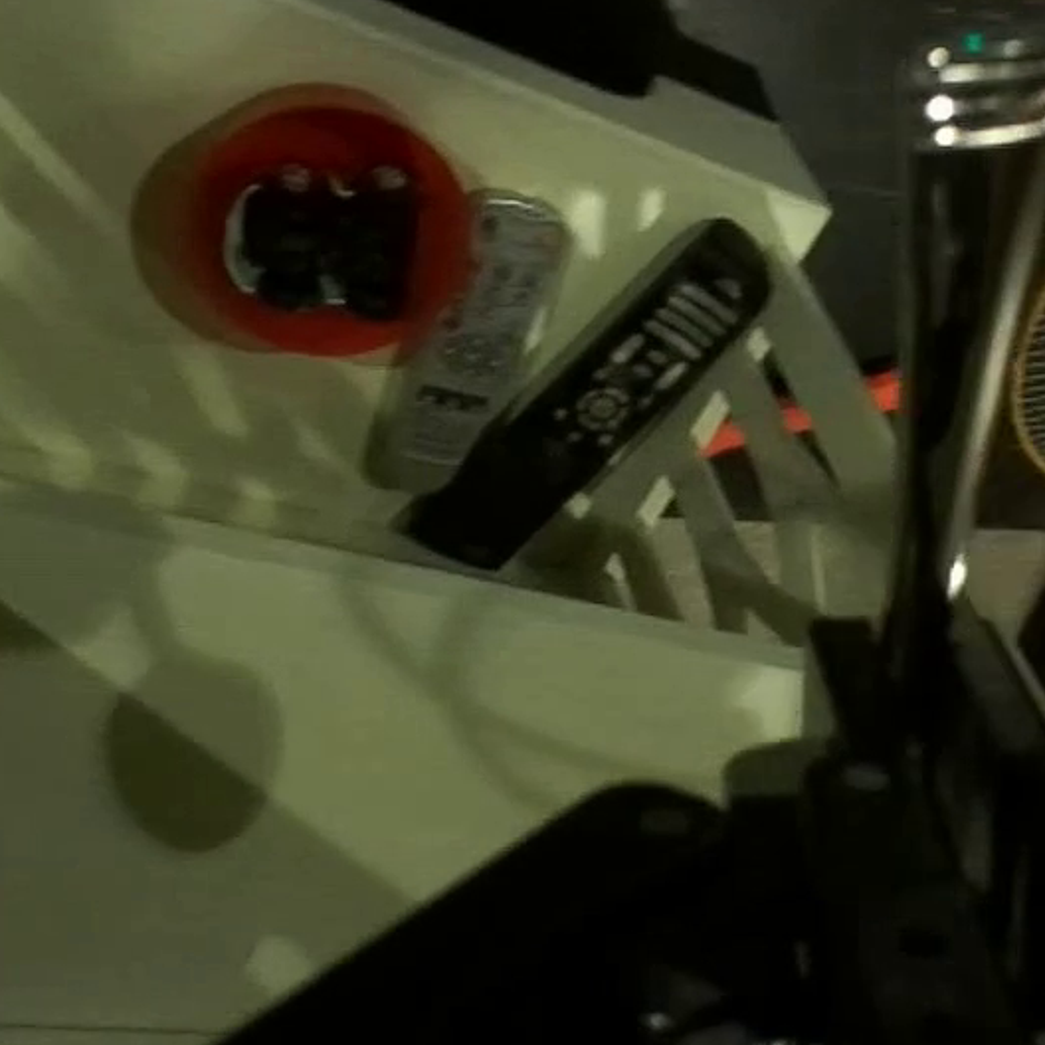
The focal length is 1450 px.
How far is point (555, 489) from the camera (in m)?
0.755
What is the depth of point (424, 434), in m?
0.727
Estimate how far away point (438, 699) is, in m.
0.421
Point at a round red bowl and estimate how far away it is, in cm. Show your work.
Pixel: (438, 222)
Edge pixels: (183, 209), (467, 233)
Apparent size = sqrt((467 - 183)^2 + (233 - 209)^2) = 285 px
Actual size ≈ 11.6 cm
Depth = focal length * actual size / apparent size = 1450 * 11.6 / 285 = 59.0 cm
